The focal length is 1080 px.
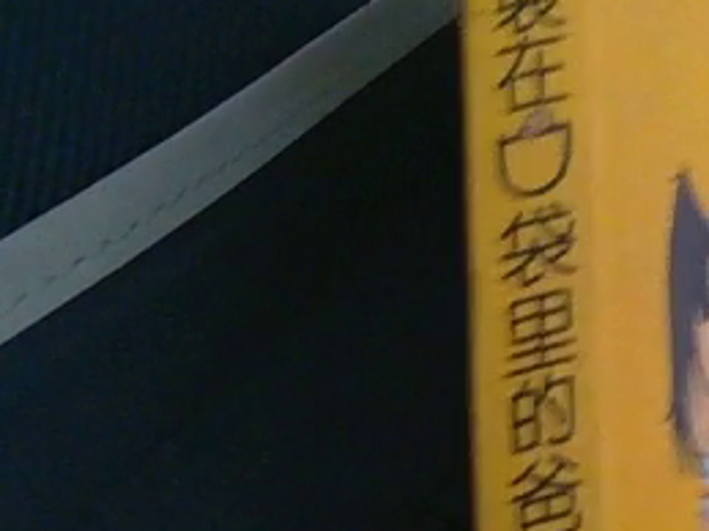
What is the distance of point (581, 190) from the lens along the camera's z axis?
100mm

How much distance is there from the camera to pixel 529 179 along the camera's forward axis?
101 mm

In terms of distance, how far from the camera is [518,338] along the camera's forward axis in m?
0.10

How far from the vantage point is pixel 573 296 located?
0.318ft

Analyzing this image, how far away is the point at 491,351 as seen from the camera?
97 mm
